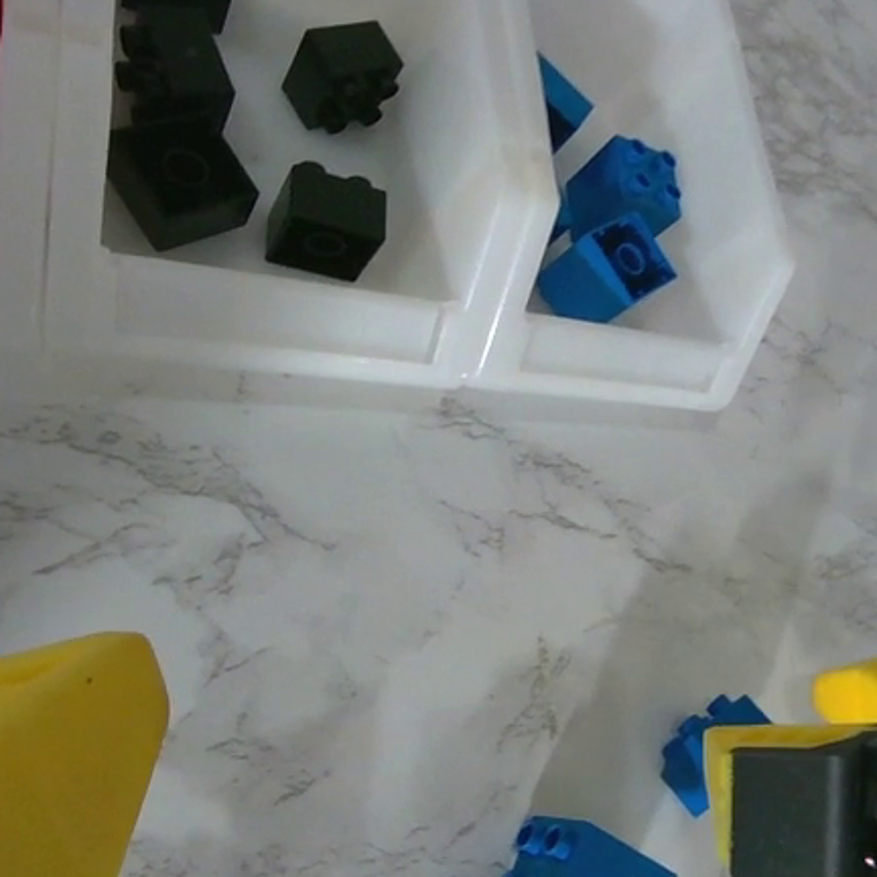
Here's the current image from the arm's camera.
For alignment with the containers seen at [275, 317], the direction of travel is left.
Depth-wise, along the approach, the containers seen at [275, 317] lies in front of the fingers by 0.14 meters.
